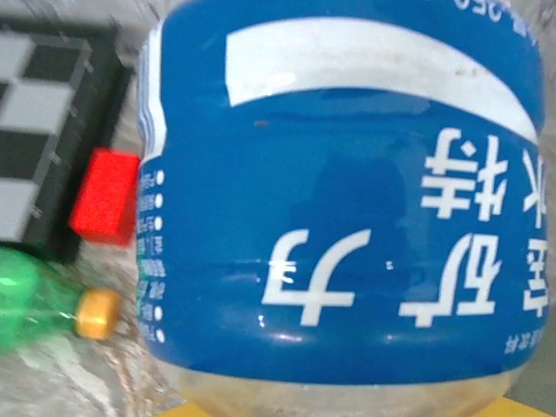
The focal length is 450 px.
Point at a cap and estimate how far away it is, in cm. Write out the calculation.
Location: (99, 313)
Edges: (94, 338), (102, 289)
Size in pixels = sqrt((102 - 94)^2 + (338 - 289)^2) = 50 px
Actual size: about 2.9 cm
Distance = focal length * actual size / size in pixels = 450 * 2.9 / 50 = 26.1 cm
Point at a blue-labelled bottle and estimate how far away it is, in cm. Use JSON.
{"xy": [344, 213], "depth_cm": 5.4}
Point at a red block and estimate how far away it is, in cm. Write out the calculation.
Location: (103, 215)
Edges: (98, 241), (114, 151)
Size in pixels = sqrt((114 - 98)^2 + (241 - 151)^2) = 91 px
Actual size: about 6.4 cm
Distance = focal length * actual size / size in pixels = 450 * 6.4 / 91 = 31.6 cm
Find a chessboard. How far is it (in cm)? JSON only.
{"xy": [47, 83], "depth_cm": 31.8}
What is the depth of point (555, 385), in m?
0.231
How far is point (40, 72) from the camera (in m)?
0.321
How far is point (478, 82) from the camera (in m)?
0.061
